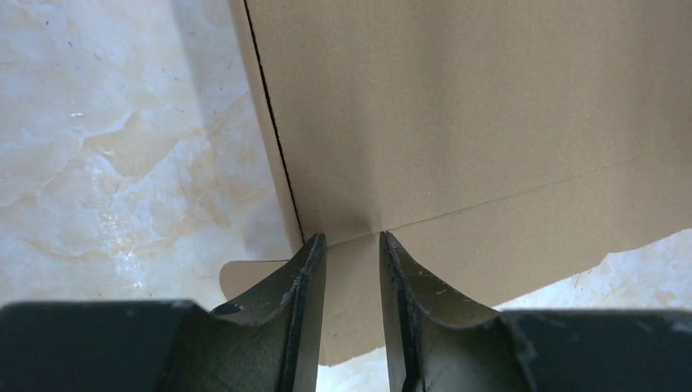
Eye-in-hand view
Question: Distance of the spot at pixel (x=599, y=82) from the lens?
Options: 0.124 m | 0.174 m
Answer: 0.174 m

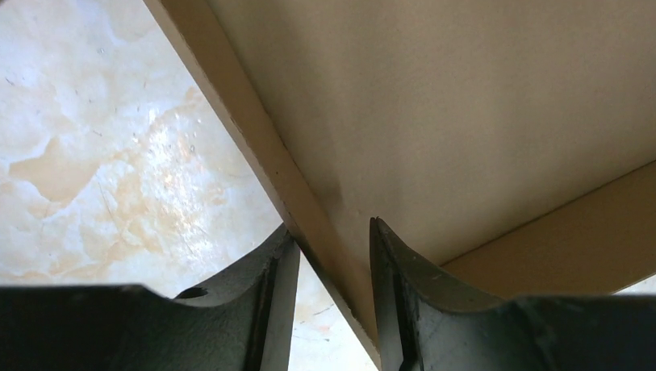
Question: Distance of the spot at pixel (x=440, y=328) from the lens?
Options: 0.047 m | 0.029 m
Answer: 0.047 m

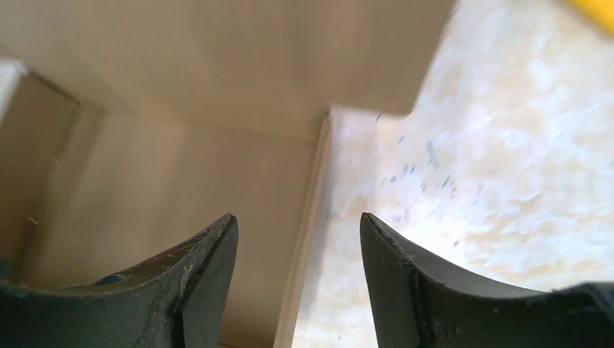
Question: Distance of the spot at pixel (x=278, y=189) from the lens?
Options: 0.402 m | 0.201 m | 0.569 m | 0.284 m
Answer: 0.284 m

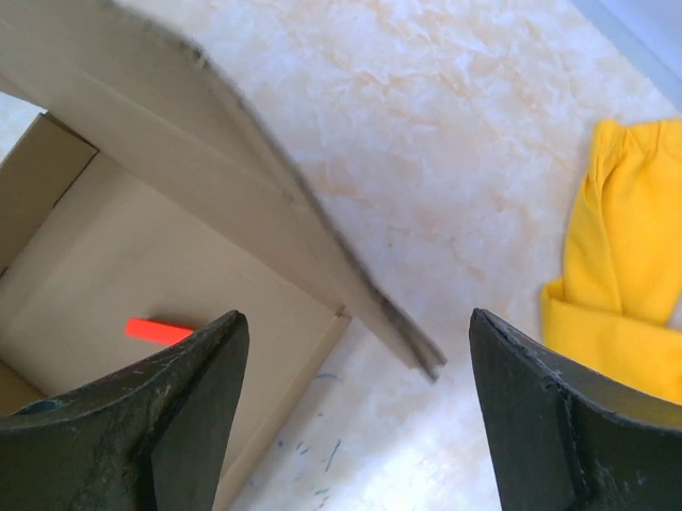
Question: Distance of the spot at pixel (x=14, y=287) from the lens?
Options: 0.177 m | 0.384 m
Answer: 0.384 m

